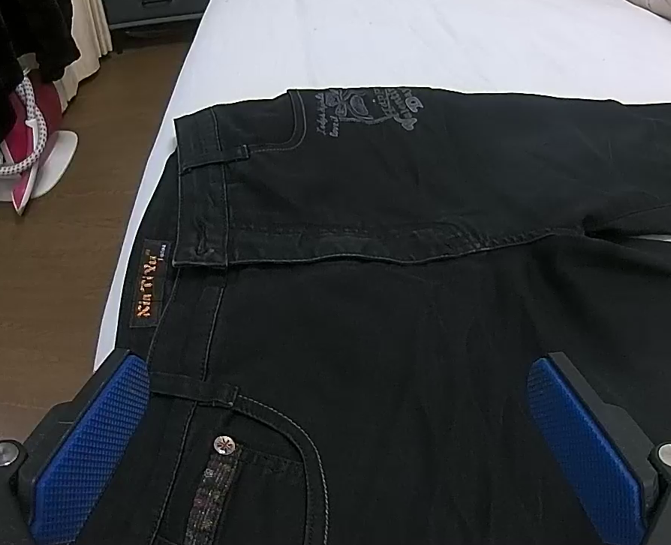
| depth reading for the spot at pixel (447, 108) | 0.432 m. |
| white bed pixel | (426, 33) |
